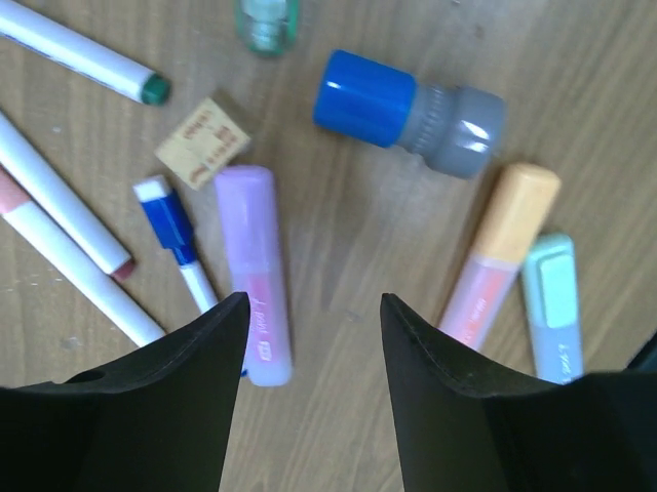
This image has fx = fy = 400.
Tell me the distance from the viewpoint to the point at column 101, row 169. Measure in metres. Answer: About 0.172 metres.
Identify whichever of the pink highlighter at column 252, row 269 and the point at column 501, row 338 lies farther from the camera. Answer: The point at column 501, row 338.
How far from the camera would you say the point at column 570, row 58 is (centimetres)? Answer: About 15.7 centimetres.
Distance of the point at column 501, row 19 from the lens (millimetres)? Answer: About 150 millimetres.
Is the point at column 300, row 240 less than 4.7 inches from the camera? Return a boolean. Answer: False
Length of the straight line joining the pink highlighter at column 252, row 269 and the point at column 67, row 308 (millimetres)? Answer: About 107 millimetres.
